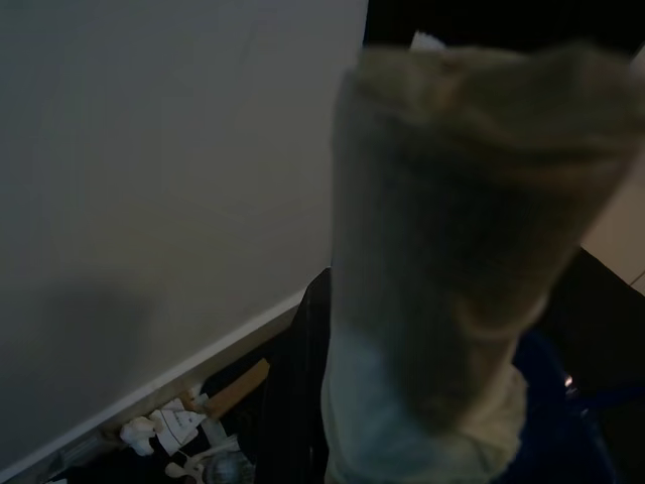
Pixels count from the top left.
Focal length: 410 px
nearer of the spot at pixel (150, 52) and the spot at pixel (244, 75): The spot at pixel (150, 52).
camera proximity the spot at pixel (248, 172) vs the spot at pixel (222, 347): The spot at pixel (248, 172).
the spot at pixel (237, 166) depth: 439mm.
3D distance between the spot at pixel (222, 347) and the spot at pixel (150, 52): 551mm.
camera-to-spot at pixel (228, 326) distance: 714mm.
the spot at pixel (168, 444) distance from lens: 715mm.
